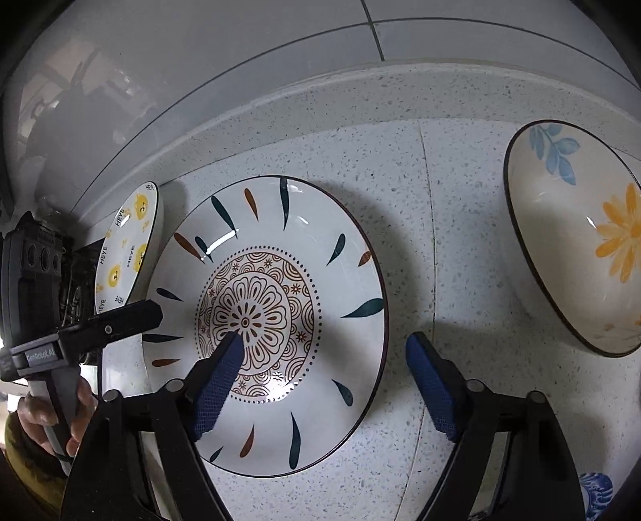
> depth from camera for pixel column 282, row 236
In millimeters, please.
187 mm
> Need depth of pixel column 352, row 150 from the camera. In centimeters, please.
21.0 cm
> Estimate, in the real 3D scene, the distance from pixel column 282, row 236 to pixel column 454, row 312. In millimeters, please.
135 mm
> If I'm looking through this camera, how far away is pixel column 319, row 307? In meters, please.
0.163 m
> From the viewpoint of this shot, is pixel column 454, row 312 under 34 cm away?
yes
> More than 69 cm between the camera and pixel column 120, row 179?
no
